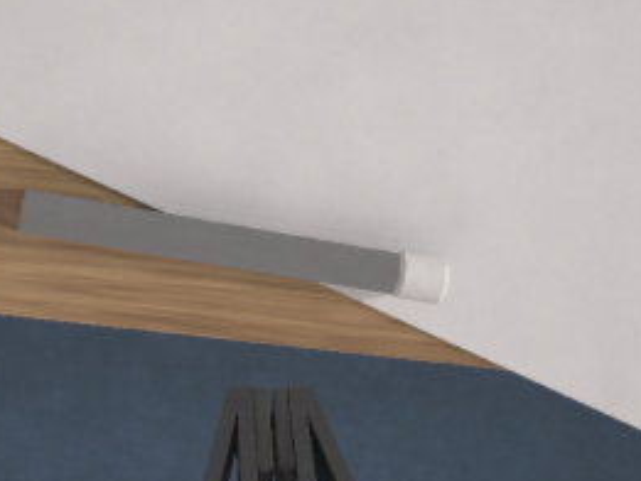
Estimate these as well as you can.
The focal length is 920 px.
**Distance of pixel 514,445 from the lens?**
107.5 centimeters

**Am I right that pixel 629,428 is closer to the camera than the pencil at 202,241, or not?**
nope

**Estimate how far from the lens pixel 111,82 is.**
15.2 centimeters

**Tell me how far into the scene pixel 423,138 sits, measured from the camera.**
16.4 centimeters

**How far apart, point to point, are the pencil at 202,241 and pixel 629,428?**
100.6 centimeters

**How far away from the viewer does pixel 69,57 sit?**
14.9 centimeters

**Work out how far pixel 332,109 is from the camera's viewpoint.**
15.9 centimeters

